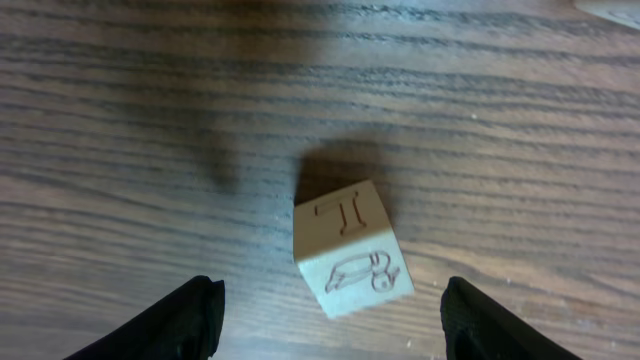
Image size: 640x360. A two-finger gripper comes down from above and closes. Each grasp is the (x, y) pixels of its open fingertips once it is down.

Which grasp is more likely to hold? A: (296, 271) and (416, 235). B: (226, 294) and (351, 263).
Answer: A

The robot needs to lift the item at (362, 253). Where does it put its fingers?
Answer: [[281, 256], [417, 207]]

